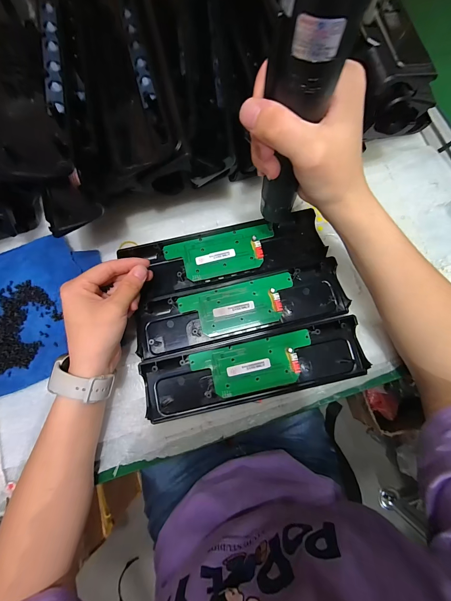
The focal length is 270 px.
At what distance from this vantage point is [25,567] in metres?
0.236

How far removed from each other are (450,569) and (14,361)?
43.0 centimetres

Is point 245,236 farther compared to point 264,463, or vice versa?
point 264,463

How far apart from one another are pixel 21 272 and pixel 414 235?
1.635 ft

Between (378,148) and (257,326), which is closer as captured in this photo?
(257,326)

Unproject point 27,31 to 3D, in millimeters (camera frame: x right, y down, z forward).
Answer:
(-183, -249, 247)

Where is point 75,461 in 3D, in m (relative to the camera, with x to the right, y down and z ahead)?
(-0.142, 0.152, 0.252)

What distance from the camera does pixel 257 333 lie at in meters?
0.309

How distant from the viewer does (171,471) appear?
1.489ft

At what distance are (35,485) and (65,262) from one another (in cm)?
23.3

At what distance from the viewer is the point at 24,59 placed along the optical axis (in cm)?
24.3

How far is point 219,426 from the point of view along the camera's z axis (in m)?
0.300

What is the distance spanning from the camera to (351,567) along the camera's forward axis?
208 mm

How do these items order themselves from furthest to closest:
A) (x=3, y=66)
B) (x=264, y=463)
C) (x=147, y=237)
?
(x=264, y=463), (x=147, y=237), (x=3, y=66)

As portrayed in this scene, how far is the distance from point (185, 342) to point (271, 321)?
0.340 feet

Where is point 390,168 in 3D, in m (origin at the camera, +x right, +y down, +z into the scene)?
(0.222, -0.178, 0.358)

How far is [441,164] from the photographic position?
0.354 metres

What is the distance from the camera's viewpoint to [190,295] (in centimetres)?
32.1

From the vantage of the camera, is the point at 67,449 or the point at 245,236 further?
the point at 245,236

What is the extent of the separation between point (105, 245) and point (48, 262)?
0.069 m

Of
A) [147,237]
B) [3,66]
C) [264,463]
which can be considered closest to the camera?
[3,66]

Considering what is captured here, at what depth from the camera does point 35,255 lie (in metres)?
0.335

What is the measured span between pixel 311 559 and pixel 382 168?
43.8 centimetres
